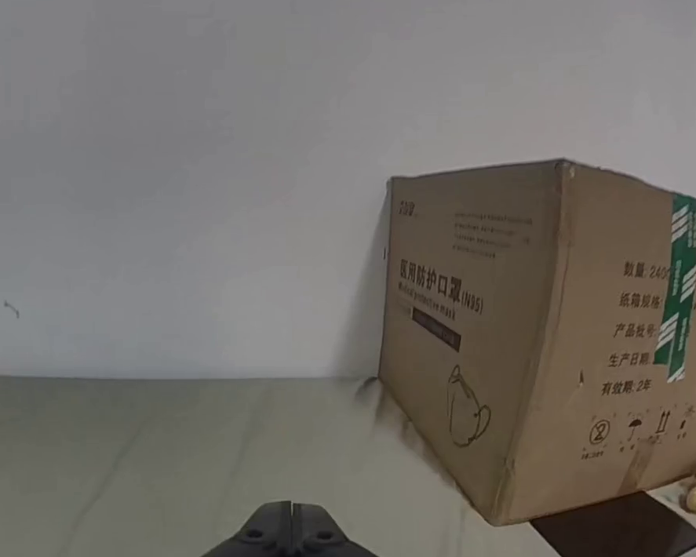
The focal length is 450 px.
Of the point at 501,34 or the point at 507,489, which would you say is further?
the point at 501,34

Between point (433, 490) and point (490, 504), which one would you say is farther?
point (433, 490)

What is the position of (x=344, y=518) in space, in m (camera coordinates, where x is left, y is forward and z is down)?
(-0.002, 0.551, 0.325)

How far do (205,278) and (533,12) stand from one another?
117.1 centimetres

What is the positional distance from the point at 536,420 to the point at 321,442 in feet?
1.269

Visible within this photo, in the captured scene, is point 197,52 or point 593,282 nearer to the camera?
point 593,282

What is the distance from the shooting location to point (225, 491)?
58.1 centimetres

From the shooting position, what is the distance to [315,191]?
3.381 ft

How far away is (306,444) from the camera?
746mm

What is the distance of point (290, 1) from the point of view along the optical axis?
3.081 ft

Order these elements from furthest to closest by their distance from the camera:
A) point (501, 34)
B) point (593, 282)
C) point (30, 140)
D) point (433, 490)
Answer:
point (501, 34)
point (30, 140)
point (433, 490)
point (593, 282)

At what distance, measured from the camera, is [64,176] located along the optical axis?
0.872 meters

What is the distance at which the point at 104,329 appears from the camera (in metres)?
0.950

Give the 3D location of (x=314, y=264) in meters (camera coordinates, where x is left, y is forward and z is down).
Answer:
(0.079, 1.058, -0.033)

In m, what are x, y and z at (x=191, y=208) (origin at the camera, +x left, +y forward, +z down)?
(0.351, 0.962, -0.164)

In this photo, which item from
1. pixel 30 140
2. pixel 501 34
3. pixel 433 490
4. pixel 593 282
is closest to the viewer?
pixel 593 282

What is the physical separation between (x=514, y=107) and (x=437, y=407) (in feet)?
2.710

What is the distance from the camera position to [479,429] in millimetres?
634

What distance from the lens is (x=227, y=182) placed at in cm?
97.4

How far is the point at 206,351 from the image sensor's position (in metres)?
1.022

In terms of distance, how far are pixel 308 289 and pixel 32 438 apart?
0.689 meters

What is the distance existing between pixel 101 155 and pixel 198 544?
0.840m

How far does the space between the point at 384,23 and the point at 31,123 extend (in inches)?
34.60
